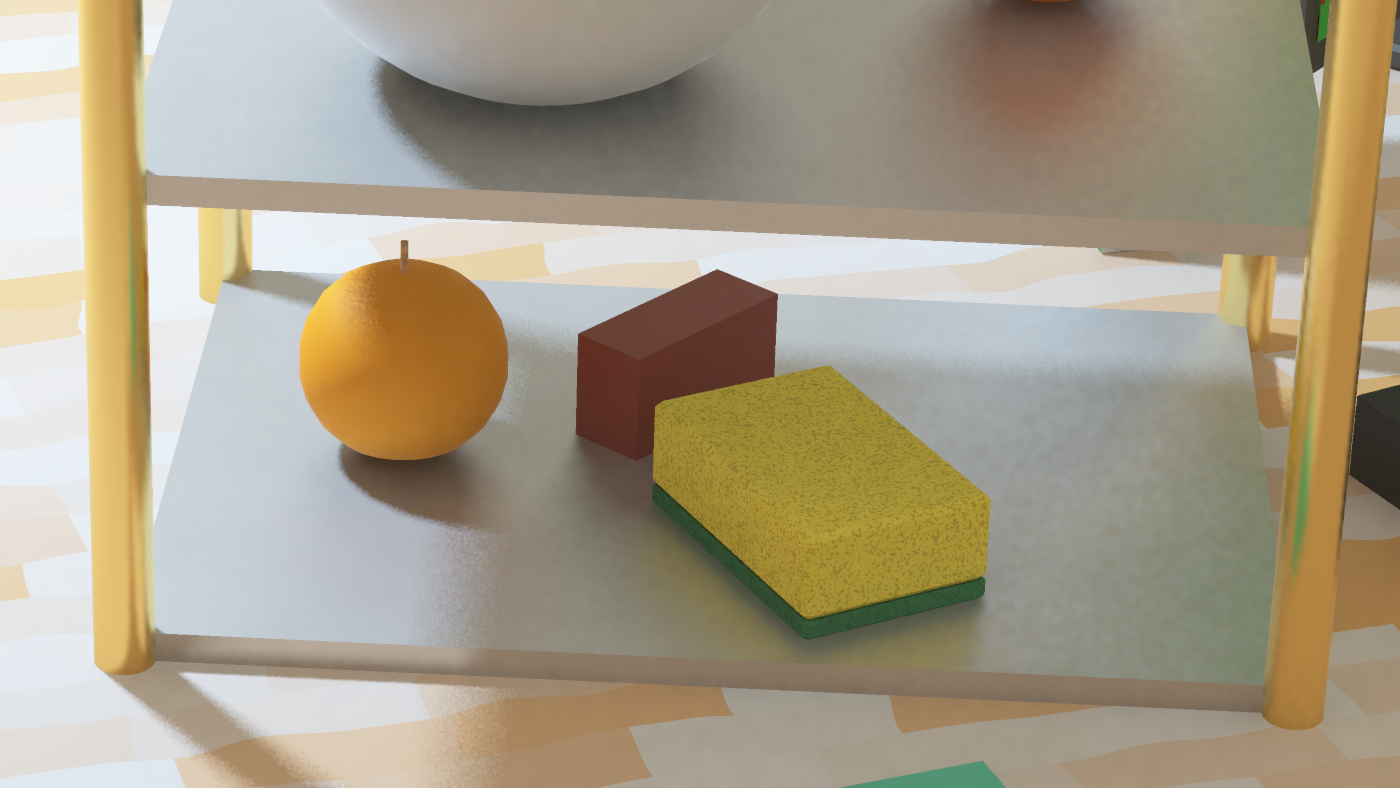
<question>How far is the sponge seen at (820, 501) from me, looking through this camera in feet?</question>
<answer>4.7ft.</answer>
<question>Give the depth of the block seen at (671, 356) relative to the camera. Measure in feet.</question>
<answer>5.0ft.</answer>
<question>Compare the depth of the spot at pixel (1163, 295) and the spot at pixel (791, 525). Which is farther?</question>
<answer>The spot at pixel (1163, 295).</answer>
<question>Give me the range from the camera to the spot at pixel (408, 286). Measure in feet.</question>
<answer>4.9ft.</answer>
<question>How far away from the viewer does the spot at pixel (367, 32) sit in feet?</question>
<answer>4.5ft.</answer>
<question>The spot at pixel (363, 567) — depth in feet?</question>
<answer>4.8ft.</answer>
<question>What is the direct line distance between the sponge seen at (820, 501) and the block seen at (671, 356) in feet?</question>
<answer>0.3ft.</answer>
<question>Give me the direct distance from the spot at pixel (1163, 295) to the spot at pixel (363, 567). Measure in feet.</question>
<answer>1.1ft.</answer>
